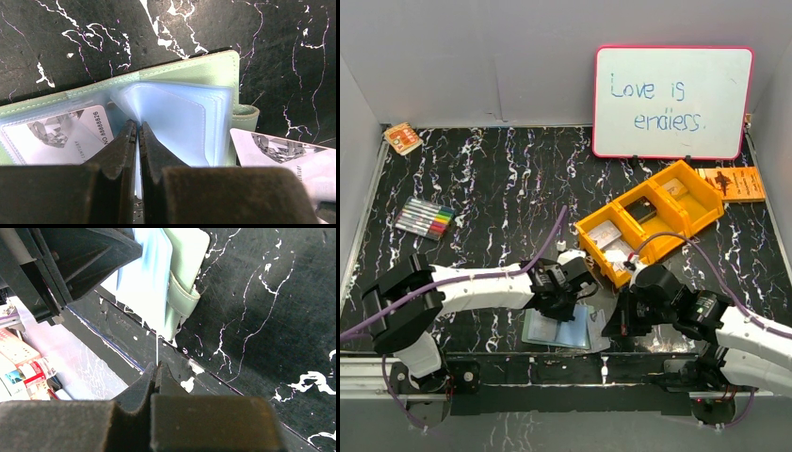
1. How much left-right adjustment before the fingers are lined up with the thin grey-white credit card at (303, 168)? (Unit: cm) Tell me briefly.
Best guess: 8.4 centimeters to the right.
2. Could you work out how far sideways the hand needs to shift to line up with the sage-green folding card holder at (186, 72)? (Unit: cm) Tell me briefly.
Roughly 2.8 centimeters to the right.
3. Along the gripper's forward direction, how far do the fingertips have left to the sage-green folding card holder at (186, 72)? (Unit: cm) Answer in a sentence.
That'd be 1.5 centimeters.
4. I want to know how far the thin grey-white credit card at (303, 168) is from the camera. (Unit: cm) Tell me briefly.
11.4 centimeters.
